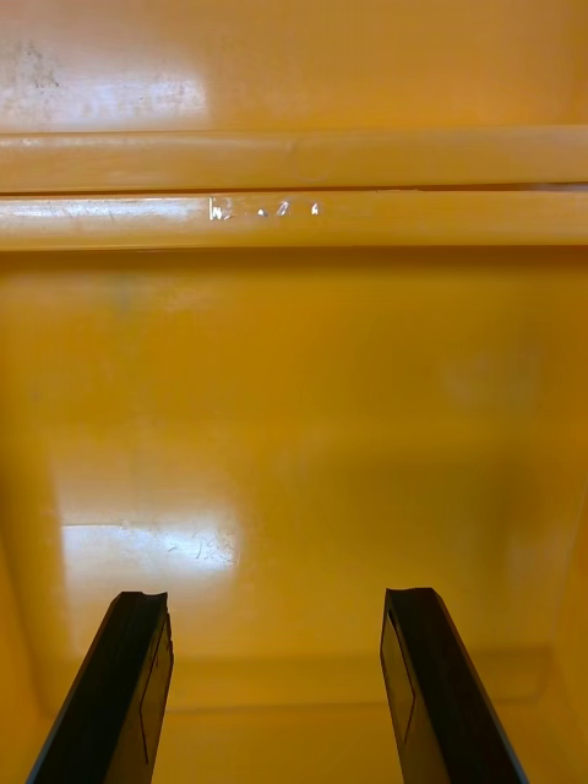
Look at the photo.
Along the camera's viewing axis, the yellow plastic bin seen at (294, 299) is twenty-one centimetres out.
